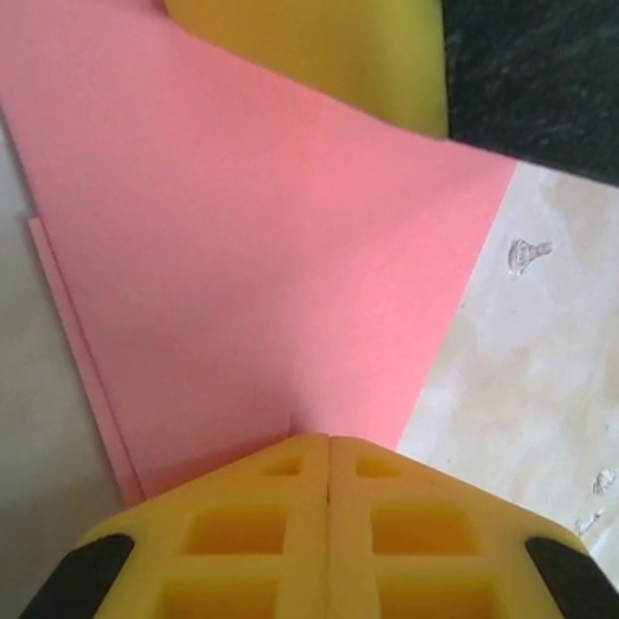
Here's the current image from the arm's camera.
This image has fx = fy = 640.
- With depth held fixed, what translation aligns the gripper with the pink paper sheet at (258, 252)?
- Left: 1.0 centimetres and up: 3.2 centimetres.
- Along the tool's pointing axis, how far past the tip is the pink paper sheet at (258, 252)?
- 0.8 centimetres.
